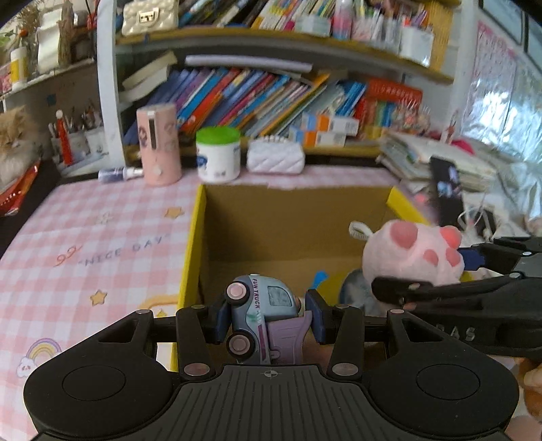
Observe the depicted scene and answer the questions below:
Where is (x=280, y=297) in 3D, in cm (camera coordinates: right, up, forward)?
(0.4, -3.3, 12.8)

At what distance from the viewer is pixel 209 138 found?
1.502 ft

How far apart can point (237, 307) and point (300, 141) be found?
56.9 centimetres

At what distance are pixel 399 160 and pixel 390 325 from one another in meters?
0.567

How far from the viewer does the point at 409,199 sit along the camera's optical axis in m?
0.528

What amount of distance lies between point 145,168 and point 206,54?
32.2 centimetres

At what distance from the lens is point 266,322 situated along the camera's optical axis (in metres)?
0.118

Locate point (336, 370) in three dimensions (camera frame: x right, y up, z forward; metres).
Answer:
(0.017, -0.036, 0.060)

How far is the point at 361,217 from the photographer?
31.6 cm

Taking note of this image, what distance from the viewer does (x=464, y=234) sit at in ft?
1.374

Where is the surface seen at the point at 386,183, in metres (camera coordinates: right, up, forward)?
(0.287, 0.127, 0.586)

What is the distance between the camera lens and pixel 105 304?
0.259 m

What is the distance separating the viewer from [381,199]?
0.305 metres

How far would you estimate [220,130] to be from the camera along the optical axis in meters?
0.493

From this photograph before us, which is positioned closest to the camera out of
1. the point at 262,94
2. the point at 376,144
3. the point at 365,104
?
the point at 262,94

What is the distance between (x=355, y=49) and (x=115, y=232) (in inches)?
25.58

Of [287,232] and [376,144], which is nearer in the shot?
[287,232]

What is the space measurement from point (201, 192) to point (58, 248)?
31.1 cm

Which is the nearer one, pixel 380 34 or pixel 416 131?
pixel 380 34

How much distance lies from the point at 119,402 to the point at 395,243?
0.554ft

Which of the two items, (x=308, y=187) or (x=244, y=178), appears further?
(x=244, y=178)

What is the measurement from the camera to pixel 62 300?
24.9 centimetres

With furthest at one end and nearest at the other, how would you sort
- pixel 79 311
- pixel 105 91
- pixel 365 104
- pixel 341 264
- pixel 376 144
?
pixel 376 144
pixel 365 104
pixel 105 91
pixel 341 264
pixel 79 311
